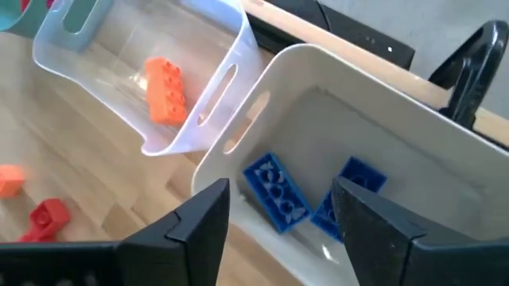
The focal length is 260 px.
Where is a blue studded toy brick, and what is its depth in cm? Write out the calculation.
Pixel: (276, 190)
Endpoints: (257, 160), (297, 223)
Span in pixels = √((297 - 257)² + (223 - 160)²) = 75 px
Physical span ≈ 6.3 cm
Distance from the camera = focal length × physical span / span in pixels = 260 × 6.3 / 75 = 21.8 cm
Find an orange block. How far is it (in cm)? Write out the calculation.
Pixel: (11, 171)
Endpoints: (12, 165), (12, 196)
Span in pixels = 196 - 165 = 31 px
Physical span ≈ 4.3 cm
Distance from the camera = focal length × physical span / span in pixels = 260 × 4.3 / 31 = 36.1 cm
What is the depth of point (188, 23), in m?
0.30
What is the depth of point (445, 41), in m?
0.99
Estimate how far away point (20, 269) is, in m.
0.04
